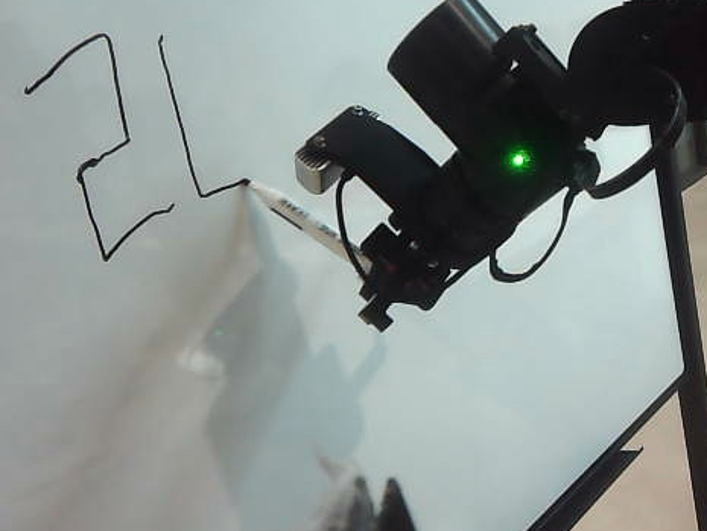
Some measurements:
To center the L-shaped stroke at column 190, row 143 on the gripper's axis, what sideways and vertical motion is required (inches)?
6.5 in left / 4.0 in down.
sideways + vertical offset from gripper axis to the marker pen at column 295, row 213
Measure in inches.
4.1 in left / 6.6 in down.
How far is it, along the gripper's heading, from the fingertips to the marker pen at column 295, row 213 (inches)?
About 15.8 in.
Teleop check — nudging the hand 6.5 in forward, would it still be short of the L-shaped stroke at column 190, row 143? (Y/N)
Y.
